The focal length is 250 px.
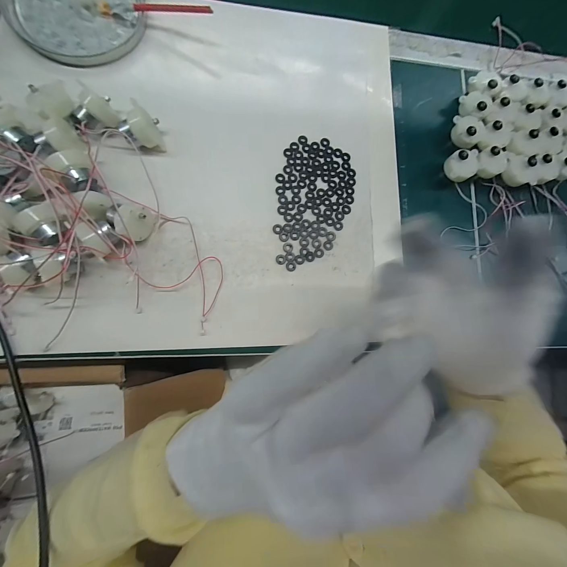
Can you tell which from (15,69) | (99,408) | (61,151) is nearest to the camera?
(61,151)

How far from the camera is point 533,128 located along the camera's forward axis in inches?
11.17

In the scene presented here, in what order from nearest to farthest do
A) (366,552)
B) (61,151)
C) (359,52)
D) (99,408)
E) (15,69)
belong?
1. (366,552)
2. (61,151)
3. (15,69)
4. (359,52)
5. (99,408)

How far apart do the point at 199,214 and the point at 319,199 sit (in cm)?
12.9

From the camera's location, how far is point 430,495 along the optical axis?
9.9cm

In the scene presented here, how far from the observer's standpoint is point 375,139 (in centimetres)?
29.0

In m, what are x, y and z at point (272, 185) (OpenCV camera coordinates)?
(-0.012, -0.105, 0.267)

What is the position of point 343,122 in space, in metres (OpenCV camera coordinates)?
(0.070, -0.186, 0.287)

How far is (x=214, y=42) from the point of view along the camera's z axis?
27.0 cm

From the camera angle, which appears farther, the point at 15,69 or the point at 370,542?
the point at 15,69

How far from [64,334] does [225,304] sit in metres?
0.143

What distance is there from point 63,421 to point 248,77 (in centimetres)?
49.9

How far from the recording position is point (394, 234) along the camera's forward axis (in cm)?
27.6

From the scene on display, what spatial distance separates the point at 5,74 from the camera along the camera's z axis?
0.780 feet

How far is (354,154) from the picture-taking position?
0.282m

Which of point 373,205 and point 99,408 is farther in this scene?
point 99,408

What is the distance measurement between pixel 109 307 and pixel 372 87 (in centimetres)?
37.5

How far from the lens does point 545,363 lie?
2.166 feet

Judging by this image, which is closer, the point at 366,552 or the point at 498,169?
the point at 366,552

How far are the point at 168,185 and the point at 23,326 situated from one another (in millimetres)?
182

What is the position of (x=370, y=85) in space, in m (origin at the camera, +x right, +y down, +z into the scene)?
(0.103, -0.235, 0.296)

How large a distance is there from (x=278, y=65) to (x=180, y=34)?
0.357 feet

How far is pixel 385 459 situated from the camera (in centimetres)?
9.3
